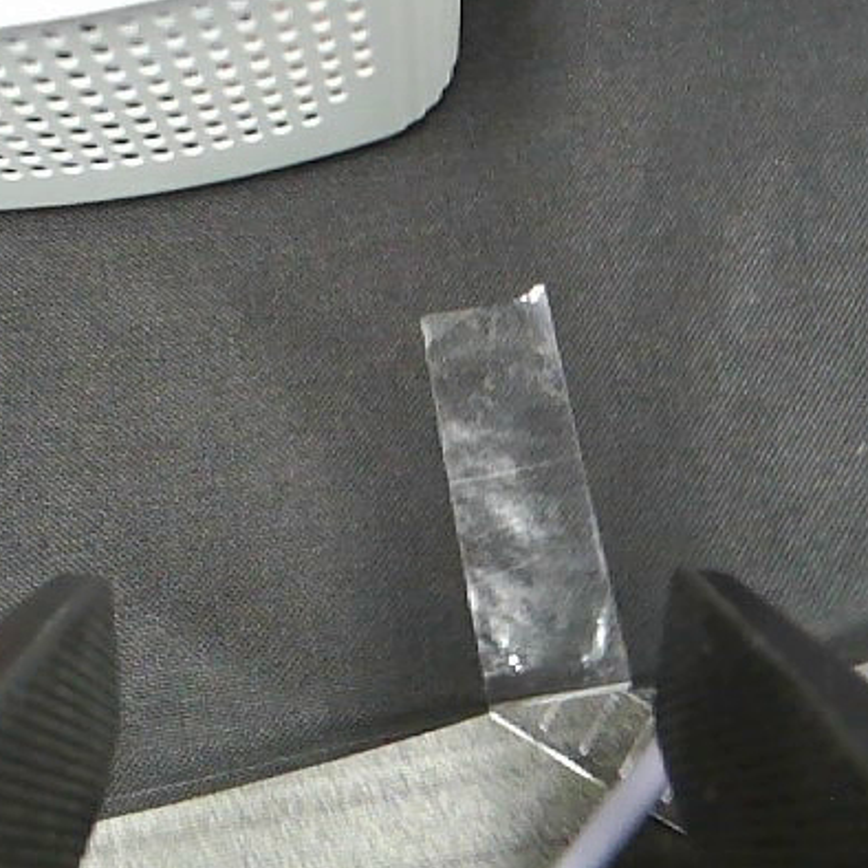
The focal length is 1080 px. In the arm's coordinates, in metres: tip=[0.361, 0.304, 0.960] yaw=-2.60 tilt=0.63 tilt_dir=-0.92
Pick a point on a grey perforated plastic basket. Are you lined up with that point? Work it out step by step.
Grey perforated plastic basket: at (269, 27)
Going straight down, the gripper lands at: (424, 658)
Offset right in the image ≈ -0.042 m
Offset up in the image ≈ 0.172 m
Image right, in the arm's axes = (cos(yaw), sin(yaw)) = (cos(-2.60), sin(-2.60)) = (-0.857, -0.516)
Image up, in the arm's axes = (-sin(yaw), cos(yaw)) = (0.516, -0.857)
Move = offset right × image right + offset up × image up = -0.042 × (-0.857, -0.516) + 0.172 × (0.516, -0.857) = (0.125, -0.126) m
New position = tip + move = (0.361, 0.304) + (0.125, -0.126) = (0.486, 0.178) m
Length of the move = √(0.125² + (-0.126)²) = 0.177 m
Lined up (within 0.02 m)? 0.177 ≥ 0.02, so no
